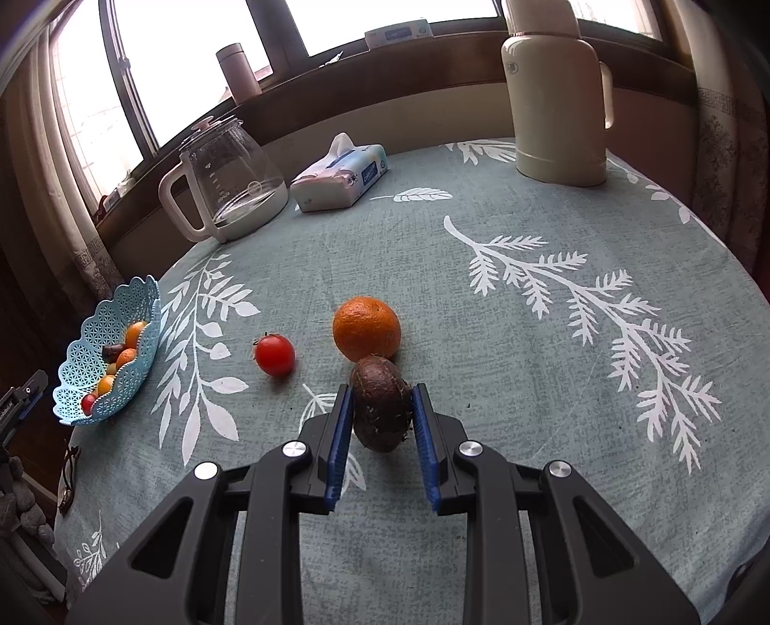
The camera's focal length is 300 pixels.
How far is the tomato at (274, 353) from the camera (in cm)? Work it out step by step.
True span: about 2.9 cm
Opposite edges: (274, 333), (274, 377)
Apparent span = 377 - 333 = 44 px
Depth = focal length * true span / apparent span = 300 * 2.9 / 44 = 19.8 cm
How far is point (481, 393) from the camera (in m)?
0.143
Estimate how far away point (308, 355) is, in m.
0.198
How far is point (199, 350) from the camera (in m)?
0.241
